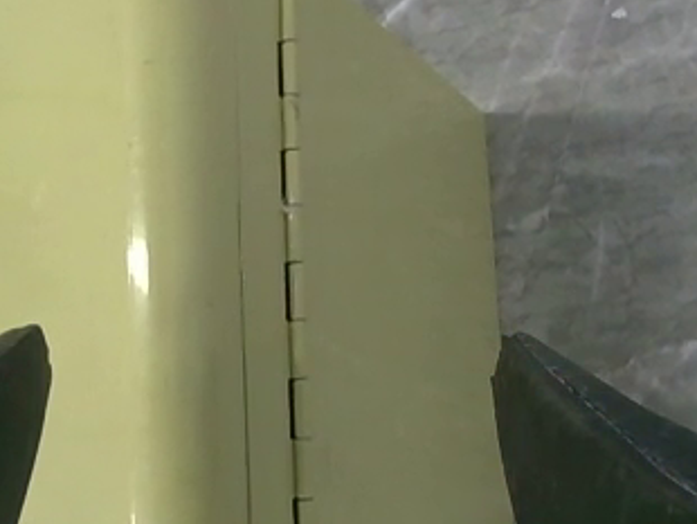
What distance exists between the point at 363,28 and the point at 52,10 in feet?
0.272

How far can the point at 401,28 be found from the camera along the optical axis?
0.376m

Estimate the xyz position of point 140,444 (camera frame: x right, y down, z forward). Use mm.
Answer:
(-41, 35, 170)

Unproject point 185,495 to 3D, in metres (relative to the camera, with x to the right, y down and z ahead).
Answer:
(-0.031, 0.045, 0.168)

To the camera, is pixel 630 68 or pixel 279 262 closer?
pixel 279 262

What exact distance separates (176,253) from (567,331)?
202mm

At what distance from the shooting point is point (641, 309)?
0.328 metres

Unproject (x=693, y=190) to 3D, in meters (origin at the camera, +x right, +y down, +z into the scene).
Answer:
(0.123, -0.026, 0.324)

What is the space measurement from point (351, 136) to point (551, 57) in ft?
0.514

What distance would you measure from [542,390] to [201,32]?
105 millimetres

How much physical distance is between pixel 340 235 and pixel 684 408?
0.565ft

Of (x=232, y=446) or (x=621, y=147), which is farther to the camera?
(x=621, y=147)

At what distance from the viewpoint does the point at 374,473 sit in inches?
8.51

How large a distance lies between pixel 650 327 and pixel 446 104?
110 mm

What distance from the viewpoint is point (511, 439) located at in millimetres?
138

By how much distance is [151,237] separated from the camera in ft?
0.572

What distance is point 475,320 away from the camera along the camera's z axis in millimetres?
313

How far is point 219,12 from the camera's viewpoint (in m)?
0.183

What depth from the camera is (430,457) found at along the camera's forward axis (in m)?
0.256

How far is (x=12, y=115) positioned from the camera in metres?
0.198

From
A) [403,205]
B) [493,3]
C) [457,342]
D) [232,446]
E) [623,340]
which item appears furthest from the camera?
[493,3]

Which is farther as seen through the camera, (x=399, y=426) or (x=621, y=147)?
(x=621, y=147)

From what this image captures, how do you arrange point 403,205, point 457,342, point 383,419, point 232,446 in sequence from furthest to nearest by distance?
1. point 457,342
2. point 403,205
3. point 383,419
4. point 232,446
